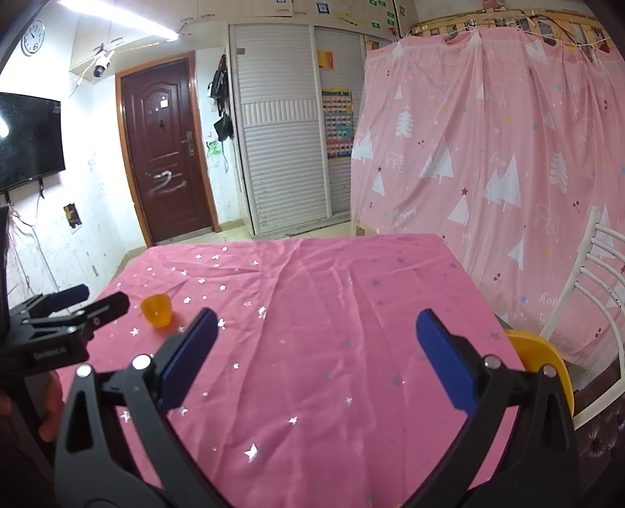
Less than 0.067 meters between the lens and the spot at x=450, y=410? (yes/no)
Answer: No.
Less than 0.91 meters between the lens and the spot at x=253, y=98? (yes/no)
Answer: No.
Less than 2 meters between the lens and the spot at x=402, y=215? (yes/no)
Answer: Yes.
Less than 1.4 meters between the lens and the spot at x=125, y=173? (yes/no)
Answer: No.
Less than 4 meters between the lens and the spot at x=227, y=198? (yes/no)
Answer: Yes.
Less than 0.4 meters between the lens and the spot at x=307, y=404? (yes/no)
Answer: Yes.
